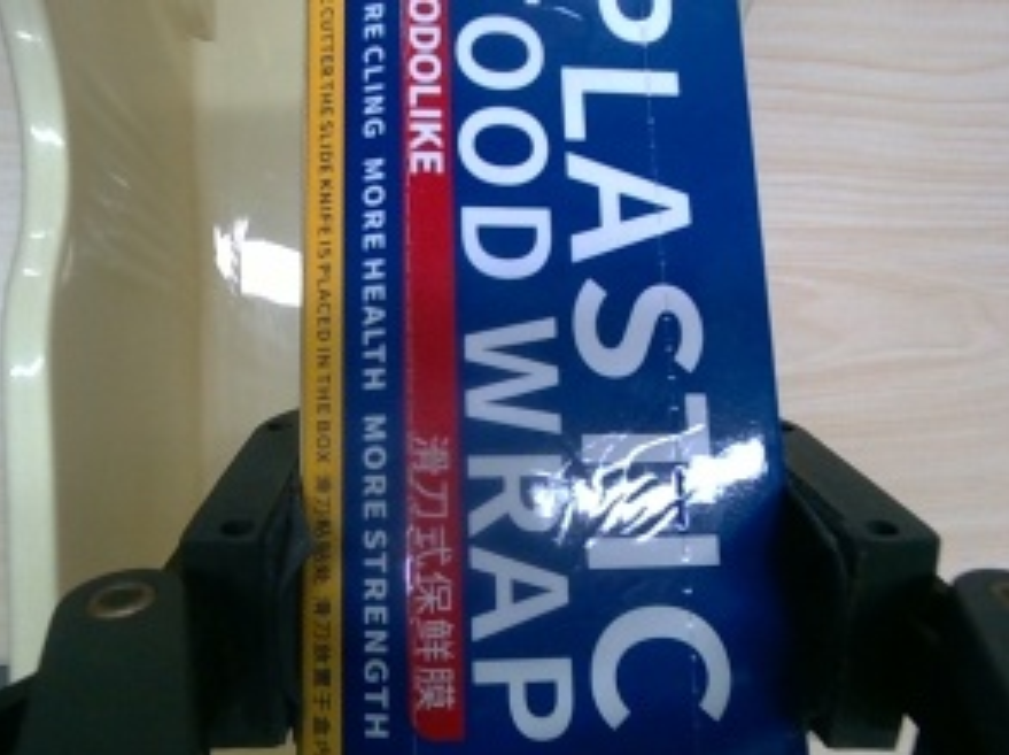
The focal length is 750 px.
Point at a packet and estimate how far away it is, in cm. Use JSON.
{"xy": [545, 636], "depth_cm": 8.1}
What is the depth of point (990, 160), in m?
0.371
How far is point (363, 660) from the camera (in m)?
0.080
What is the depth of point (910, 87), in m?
0.361
